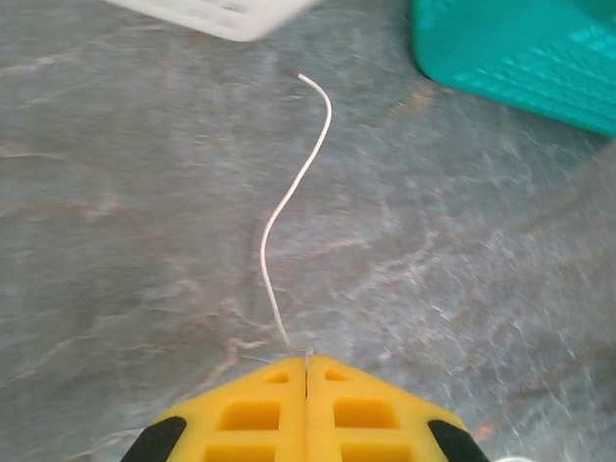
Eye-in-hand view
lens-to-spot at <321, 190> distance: 17 cm
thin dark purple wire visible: no
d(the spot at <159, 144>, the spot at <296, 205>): 6 cm
